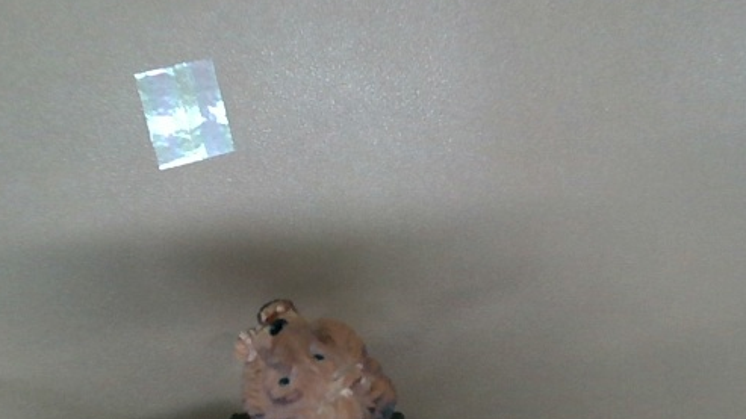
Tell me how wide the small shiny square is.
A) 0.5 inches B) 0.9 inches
B

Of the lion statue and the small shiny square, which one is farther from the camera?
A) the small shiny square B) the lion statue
A

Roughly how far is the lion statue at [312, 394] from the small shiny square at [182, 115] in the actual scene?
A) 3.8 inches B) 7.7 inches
A

